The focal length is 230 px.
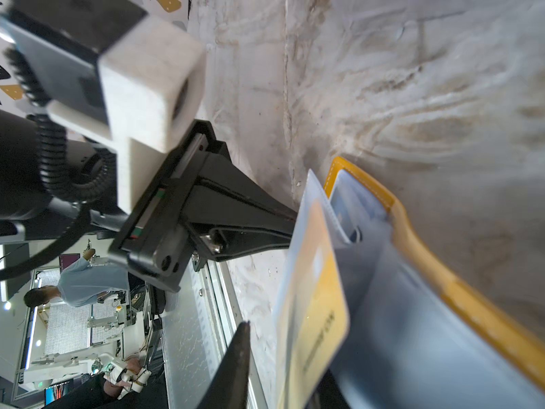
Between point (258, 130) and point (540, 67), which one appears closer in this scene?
point (540, 67)

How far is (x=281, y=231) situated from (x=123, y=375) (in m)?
0.821

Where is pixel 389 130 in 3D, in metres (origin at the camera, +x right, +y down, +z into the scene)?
(0.057, -0.034, 0.112)

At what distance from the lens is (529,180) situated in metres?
0.075

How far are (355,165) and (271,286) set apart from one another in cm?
12.3

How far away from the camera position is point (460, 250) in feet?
0.294

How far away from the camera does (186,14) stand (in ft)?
1.467

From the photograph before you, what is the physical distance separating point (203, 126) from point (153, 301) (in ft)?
1.847

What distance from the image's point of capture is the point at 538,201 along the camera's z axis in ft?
0.240

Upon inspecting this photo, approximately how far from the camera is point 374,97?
0.119 metres

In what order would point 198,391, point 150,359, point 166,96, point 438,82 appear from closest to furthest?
point 166,96 → point 438,82 → point 198,391 → point 150,359

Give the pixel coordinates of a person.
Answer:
[84,283]

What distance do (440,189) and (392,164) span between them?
0.023 m

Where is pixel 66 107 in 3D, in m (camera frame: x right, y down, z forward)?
(-0.069, -0.030, 0.076)

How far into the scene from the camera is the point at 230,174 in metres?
0.141

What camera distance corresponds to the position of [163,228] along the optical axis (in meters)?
0.120

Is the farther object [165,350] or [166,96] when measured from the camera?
[165,350]

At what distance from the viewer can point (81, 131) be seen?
0.266 feet
